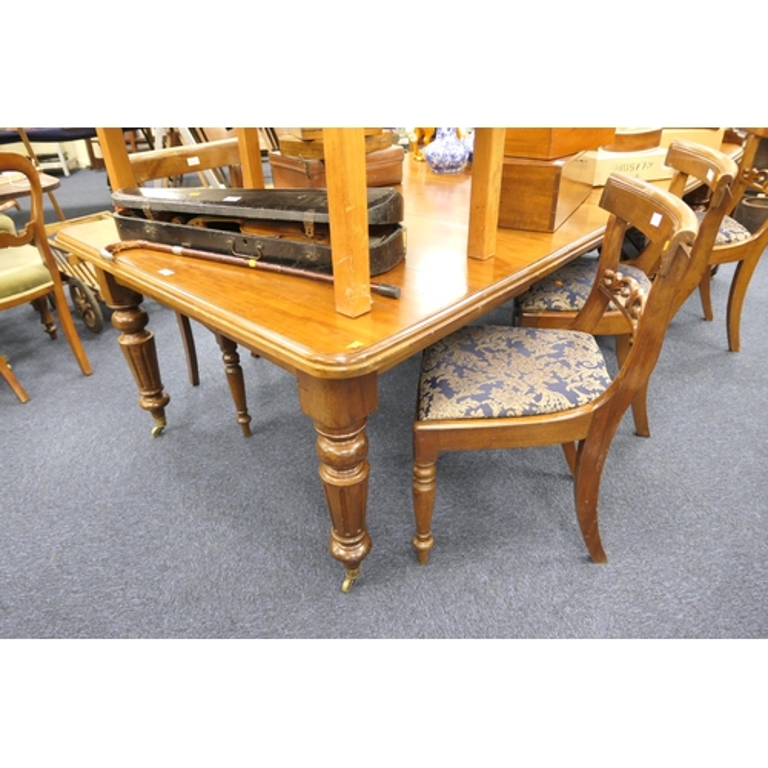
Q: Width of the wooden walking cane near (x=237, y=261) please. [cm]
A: 2.6 cm
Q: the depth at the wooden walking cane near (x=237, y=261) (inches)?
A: 69.7 in
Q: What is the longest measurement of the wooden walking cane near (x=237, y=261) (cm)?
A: 82.2 cm
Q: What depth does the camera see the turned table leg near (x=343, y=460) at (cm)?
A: 159.7 cm
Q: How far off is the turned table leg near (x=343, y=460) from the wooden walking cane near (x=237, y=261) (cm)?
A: 60.6 cm
